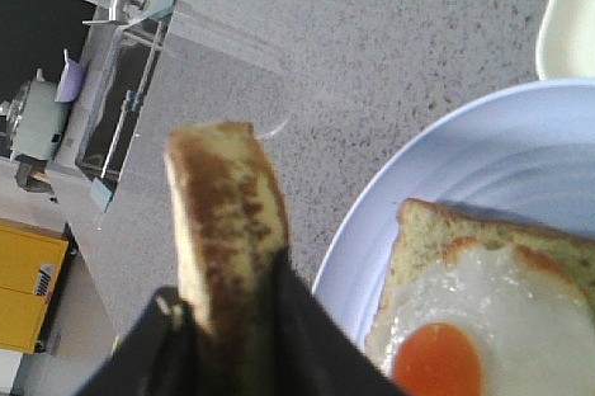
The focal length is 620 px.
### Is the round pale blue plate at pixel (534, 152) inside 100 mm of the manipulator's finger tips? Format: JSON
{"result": false}

